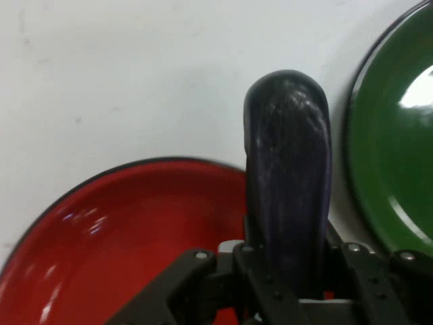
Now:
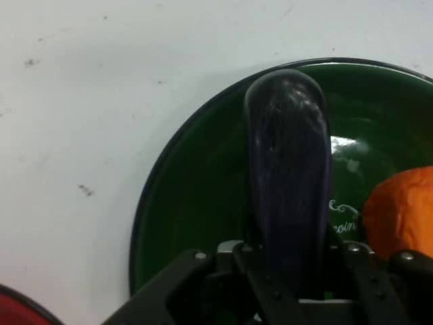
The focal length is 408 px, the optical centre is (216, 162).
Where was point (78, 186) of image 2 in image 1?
hidden
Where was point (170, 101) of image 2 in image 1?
[347, 19]
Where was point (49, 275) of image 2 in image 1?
hidden
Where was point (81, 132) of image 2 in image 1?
[268, 47]
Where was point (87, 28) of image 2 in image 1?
out of view
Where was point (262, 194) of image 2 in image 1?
moved
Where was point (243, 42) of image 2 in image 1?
out of view
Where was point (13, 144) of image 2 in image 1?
[209, 58]
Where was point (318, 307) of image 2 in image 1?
on the gripper
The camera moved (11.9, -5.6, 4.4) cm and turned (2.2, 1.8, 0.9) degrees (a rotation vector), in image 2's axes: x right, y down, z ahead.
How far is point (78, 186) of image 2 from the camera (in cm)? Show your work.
Same point in image 1: hidden, so can't triangulate
Depth by eye ≈ 26.7 cm
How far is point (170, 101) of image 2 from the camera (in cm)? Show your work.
Same point in image 1: (347, 19)
Lens distortion: small
Without the rotation = (347, 19) rotated by (-2.2, -1.8, -0.9) degrees = (329, 36)
Shift in x = 329 - 170 = 159 px
Pixels from centre = 329 - 216 = 113 px
Depth = (focal length × move right - pixels from centre × move ahead) / shift = (408 × 11.9 - 113 × 4.4) / 159 = (4855.2 - 497.2) / 159 = 4358 / 159 = 27.4 cm
